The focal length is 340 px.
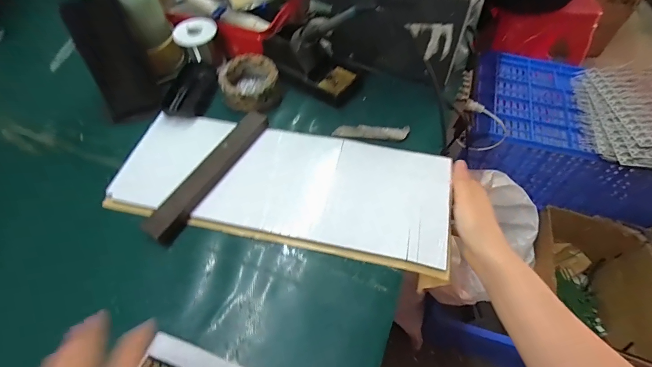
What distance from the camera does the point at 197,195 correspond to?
413 mm

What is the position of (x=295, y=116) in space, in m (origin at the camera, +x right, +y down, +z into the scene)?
(-0.045, -0.099, 0.502)

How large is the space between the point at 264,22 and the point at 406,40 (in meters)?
0.229

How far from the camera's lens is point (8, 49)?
0.605m

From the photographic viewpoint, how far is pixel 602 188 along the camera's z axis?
0.931m

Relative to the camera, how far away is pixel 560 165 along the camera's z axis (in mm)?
893

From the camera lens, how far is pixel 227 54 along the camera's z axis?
566 mm

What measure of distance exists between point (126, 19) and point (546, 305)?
61.0cm

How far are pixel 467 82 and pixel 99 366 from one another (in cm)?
62.9

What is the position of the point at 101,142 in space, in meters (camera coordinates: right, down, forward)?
(-0.314, -0.057, 0.475)

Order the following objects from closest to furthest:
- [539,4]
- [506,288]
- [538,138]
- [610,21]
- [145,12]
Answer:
[506,288]
[145,12]
[538,138]
[539,4]
[610,21]

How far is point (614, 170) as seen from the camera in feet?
2.847

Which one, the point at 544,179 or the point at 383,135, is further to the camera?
the point at 544,179

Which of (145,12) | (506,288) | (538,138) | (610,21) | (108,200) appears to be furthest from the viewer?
(610,21)

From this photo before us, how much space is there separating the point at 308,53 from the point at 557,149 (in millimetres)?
720

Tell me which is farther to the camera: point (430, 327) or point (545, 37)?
point (545, 37)

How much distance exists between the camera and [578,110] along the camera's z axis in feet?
2.955

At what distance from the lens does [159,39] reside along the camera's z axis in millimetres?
521

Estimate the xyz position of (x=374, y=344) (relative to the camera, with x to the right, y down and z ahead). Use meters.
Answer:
(0.047, 0.155, 0.328)

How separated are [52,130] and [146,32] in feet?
0.631

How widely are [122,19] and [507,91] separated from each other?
3.094ft

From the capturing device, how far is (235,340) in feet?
1.064

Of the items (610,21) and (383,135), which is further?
(610,21)
